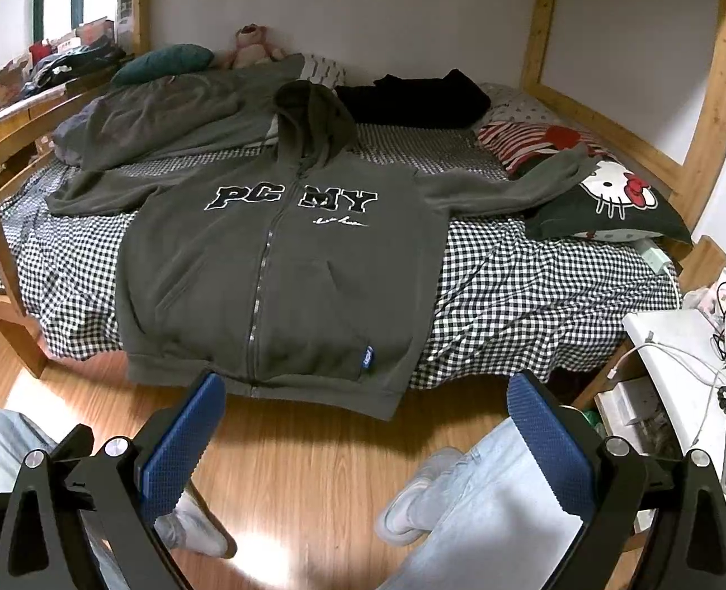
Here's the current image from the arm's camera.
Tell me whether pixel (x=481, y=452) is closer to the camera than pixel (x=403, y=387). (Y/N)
Y.

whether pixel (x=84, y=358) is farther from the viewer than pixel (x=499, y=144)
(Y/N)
N.

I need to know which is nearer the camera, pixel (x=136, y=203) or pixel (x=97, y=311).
Pixel (x=97, y=311).

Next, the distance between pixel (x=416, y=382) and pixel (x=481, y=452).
About 252 mm.

